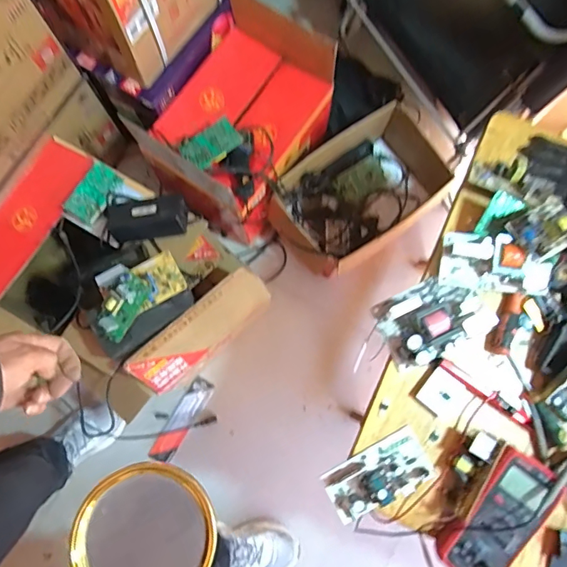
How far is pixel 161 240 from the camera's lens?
0.989 m

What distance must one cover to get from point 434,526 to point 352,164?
0.891 meters

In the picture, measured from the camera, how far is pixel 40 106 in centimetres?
98.1

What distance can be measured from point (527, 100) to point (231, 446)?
1022mm

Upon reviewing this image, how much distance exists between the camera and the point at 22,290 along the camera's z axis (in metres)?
1.243

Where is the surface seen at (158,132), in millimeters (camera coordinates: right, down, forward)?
(-287, -348, 1082)

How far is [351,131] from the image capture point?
114.7 cm

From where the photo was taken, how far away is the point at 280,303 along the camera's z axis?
129.5cm

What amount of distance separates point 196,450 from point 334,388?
1.257 ft

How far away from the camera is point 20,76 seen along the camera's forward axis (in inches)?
35.44

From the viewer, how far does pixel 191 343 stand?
937 mm

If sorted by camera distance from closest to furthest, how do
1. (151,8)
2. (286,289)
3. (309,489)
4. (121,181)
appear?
(151,8)
(121,181)
(309,489)
(286,289)

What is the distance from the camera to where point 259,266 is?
4.238 ft

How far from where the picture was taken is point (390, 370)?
70.2 cm

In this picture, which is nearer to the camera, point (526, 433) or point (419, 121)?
point (526, 433)

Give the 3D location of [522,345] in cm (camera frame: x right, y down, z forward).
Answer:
(35.5, 9.2, 69.8)

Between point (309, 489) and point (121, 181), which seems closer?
point (121, 181)

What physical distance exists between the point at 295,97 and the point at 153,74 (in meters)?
0.318

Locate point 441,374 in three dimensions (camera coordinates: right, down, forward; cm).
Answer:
(23.0, 13.2, 68.3)

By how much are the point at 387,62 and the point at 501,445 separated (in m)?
1.135

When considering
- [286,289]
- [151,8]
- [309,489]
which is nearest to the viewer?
[151,8]

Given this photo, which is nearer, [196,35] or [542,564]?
[542,564]

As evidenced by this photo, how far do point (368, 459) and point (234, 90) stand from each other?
85.1 centimetres
